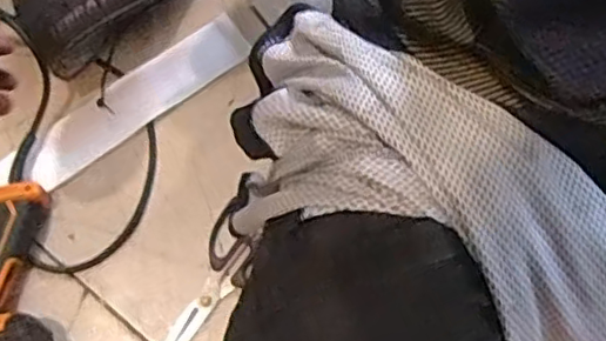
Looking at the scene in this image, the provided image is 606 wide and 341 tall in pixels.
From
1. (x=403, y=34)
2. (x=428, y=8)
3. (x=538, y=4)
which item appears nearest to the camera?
(x=538, y=4)

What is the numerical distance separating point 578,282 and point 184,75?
1.554 feet

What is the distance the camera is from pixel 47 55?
65.8 centimetres

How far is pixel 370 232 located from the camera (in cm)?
38.7

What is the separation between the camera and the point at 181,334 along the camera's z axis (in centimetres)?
67.9

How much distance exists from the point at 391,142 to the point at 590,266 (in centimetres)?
13.4

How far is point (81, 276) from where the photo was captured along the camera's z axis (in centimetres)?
69.2

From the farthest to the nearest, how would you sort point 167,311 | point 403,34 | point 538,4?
point 167,311
point 403,34
point 538,4

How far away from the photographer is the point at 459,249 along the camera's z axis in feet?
1.268

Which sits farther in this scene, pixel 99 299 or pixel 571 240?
pixel 99 299

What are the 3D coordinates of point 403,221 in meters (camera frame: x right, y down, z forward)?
(0.054, 0.027, 0.385)

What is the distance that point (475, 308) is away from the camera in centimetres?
38.6

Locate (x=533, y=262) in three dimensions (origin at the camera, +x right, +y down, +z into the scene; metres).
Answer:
(0.128, 0.051, 0.400)

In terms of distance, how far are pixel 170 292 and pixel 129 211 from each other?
0.092m

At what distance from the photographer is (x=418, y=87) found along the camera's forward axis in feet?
1.347

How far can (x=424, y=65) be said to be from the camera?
1.388ft

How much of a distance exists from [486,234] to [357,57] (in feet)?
0.424

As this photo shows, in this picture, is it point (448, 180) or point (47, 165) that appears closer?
point (448, 180)

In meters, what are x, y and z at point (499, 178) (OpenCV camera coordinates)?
(0.109, 0.004, 0.398)

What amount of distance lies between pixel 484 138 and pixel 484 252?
0.064 m

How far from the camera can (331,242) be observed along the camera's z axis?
39.3cm

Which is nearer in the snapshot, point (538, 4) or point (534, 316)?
point (538, 4)
